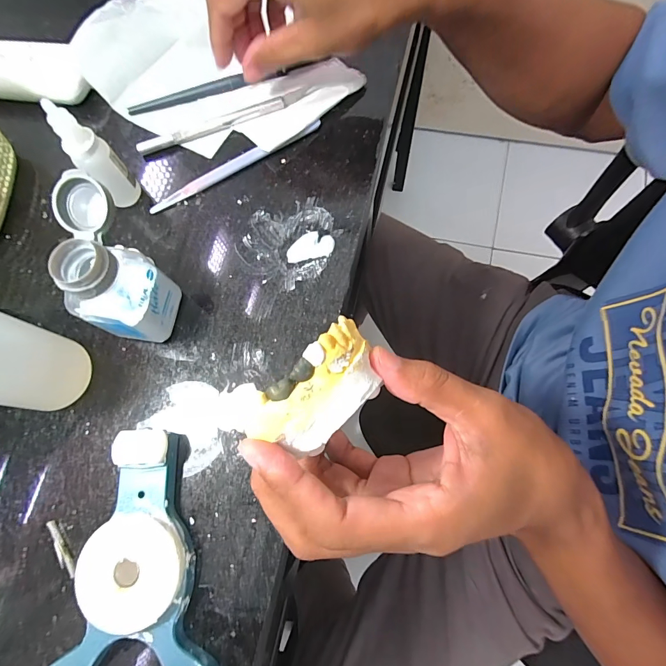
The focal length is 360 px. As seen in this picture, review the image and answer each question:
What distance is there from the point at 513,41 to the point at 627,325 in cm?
22.2

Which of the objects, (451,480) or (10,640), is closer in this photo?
(451,480)

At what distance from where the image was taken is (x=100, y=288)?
7.19 inches

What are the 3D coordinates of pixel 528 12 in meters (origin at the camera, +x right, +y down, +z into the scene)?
(0.127, -0.207, 0.252)

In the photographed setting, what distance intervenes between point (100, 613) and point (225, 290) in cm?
19.3

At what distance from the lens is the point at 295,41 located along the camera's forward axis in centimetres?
23.6

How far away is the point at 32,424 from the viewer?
222mm

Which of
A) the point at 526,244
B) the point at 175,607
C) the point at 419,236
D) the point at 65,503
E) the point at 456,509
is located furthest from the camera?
the point at 526,244

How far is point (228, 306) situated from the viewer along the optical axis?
241mm

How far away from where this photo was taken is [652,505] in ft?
0.79

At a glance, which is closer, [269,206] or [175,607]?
[175,607]

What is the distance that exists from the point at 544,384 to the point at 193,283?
0.35 metres

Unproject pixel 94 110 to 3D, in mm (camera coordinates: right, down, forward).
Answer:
(-194, -179, 302)

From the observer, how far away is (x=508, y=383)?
1.310 feet

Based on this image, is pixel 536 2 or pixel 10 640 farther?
pixel 536 2

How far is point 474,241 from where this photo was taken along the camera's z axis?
1078 millimetres

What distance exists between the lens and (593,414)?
0.30 meters

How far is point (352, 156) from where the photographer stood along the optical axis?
0.27 meters

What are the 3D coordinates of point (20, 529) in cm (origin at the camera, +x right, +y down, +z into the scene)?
(-18.7, 11.8, 20.2)

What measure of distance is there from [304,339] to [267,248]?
7.1 cm

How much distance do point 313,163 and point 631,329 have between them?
274 mm

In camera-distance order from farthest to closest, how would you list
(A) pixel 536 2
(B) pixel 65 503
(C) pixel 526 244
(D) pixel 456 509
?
1. (C) pixel 526 244
2. (A) pixel 536 2
3. (B) pixel 65 503
4. (D) pixel 456 509

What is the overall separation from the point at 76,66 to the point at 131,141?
6.2 cm
